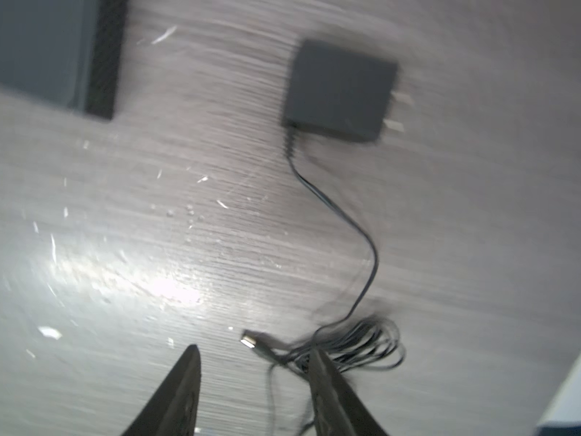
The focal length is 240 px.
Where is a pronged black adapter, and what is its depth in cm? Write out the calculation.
Position in the image: (341, 82)
Edge pixels: (289, 79), (387, 107)
Size in pixels = sqrt((387 - 289)^2 + (107 - 79)^2) = 102 px
Physical size: about 4.8 cm
Depth = focal length * physical size / size in pixels = 240 * 4.8 / 102 = 11.3 cm
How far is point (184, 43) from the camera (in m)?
0.131
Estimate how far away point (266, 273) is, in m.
0.160
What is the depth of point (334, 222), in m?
0.154
